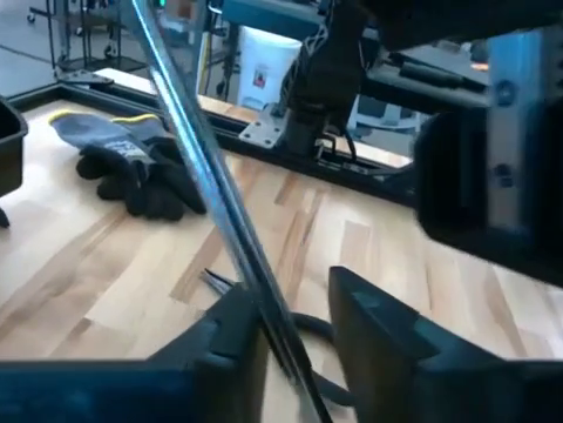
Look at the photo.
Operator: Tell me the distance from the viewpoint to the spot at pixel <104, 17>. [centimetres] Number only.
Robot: 293.6
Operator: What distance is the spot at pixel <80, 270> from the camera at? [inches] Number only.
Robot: 11.8
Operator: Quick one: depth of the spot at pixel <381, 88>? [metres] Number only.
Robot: 0.936
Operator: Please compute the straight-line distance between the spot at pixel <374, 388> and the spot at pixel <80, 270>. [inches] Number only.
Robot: 11.5
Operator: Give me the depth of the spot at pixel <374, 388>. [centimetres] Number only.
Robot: 7.3
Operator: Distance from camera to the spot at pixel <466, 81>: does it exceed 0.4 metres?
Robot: yes
